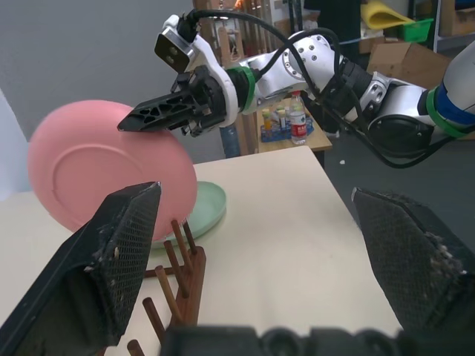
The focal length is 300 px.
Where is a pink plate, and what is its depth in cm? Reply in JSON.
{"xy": [82, 159], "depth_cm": 27.4}
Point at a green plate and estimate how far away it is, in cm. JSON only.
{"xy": [210, 205], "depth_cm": 50.8}
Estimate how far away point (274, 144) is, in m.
1.155
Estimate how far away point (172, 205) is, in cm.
30.8
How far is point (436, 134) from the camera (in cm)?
30.9
